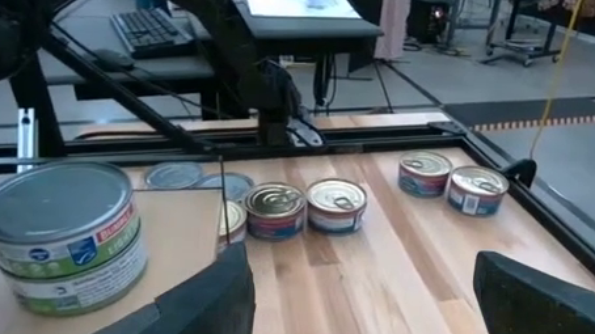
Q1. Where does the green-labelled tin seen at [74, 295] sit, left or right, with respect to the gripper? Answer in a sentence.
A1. The green-labelled tin seen at [74, 295] is positioned to the gripper's left.

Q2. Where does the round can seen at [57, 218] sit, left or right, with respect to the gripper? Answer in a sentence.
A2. The round can seen at [57, 218] is positioned to the gripper's left.

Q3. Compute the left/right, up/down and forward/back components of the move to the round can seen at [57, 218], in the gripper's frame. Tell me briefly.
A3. You'd move 6.8 inches left, 1.8 inches down and 5.2 inches forward.

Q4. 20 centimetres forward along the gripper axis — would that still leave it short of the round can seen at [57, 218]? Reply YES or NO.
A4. NO

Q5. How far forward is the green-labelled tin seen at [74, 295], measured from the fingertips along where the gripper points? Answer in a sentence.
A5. For the fingertips to be even with the green-labelled tin seen at [74, 295], the arm must advance 4.9 inches.

